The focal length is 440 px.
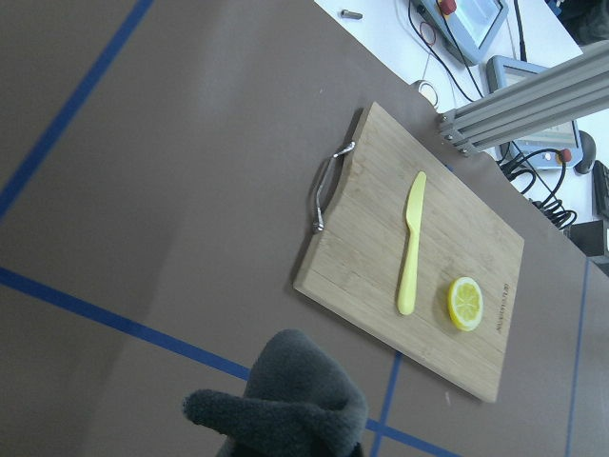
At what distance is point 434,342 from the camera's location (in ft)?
1.656

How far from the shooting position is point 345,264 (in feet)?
1.466

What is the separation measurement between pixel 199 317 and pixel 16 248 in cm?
14.2

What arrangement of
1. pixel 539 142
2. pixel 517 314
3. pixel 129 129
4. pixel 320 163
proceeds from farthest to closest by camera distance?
pixel 539 142
pixel 517 314
pixel 320 163
pixel 129 129

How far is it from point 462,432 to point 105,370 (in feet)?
1.378

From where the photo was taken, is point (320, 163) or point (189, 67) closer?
point (189, 67)

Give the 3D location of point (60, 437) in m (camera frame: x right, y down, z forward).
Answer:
(-0.167, 0.141, 0.300)

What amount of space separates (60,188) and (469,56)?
0.748m

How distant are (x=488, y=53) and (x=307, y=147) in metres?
0.620

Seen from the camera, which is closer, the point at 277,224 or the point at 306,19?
the point at 277,224

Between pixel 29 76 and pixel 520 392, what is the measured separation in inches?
26.40

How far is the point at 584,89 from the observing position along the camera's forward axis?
459 millimetres

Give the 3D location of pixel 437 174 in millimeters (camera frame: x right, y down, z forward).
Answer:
(166, -71, 555)

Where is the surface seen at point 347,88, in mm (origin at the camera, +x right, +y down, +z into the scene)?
(49, -164, 509)

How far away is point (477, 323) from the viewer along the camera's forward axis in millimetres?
526

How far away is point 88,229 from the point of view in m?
0.331

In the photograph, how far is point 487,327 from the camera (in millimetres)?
567

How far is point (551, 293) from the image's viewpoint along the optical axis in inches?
27.60

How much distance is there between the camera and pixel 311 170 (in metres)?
0.461

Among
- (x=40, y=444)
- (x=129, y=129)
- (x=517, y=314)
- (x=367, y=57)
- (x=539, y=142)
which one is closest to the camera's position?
(x=40, y=444)

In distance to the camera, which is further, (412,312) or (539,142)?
(539,142)

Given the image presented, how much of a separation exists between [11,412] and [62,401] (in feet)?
0.097

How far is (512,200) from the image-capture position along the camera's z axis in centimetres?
67.4
